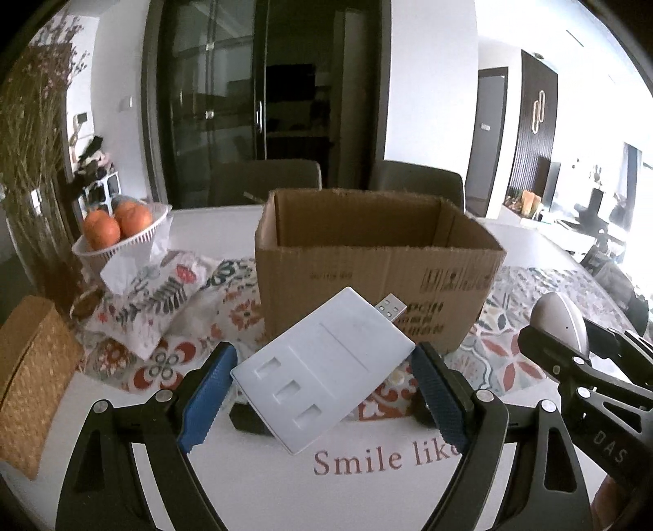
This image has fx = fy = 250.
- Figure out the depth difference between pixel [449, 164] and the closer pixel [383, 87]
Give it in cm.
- Approximately 27.6 cm
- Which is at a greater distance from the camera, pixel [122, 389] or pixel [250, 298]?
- Pixel [250, 298]
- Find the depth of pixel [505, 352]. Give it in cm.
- Approximately 27.6 cm
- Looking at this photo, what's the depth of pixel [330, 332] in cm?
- Approximately 11.3 cm
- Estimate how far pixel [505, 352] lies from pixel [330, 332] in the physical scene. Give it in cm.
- Approximately 31.3 cm
